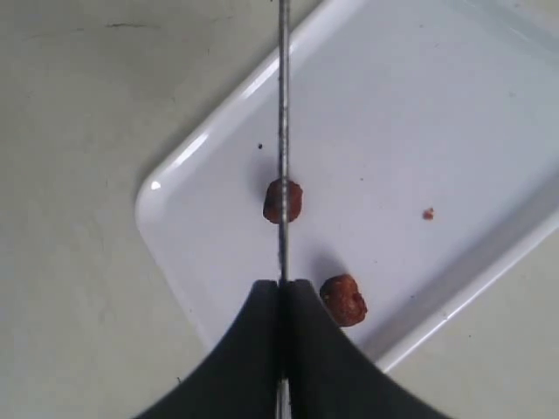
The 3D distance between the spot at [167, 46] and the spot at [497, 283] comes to 29 centimeters.
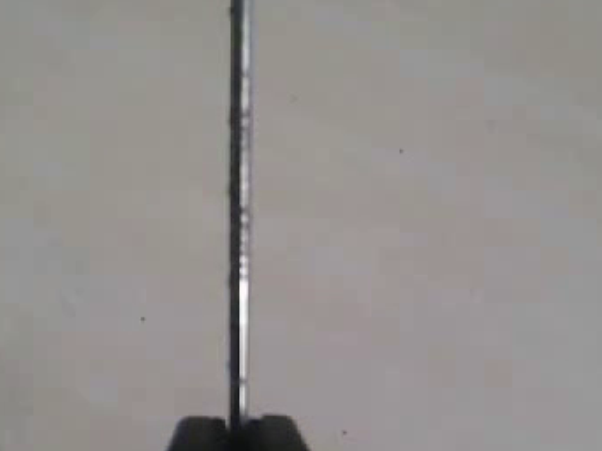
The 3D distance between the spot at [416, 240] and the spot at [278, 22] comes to 10 centimeters.
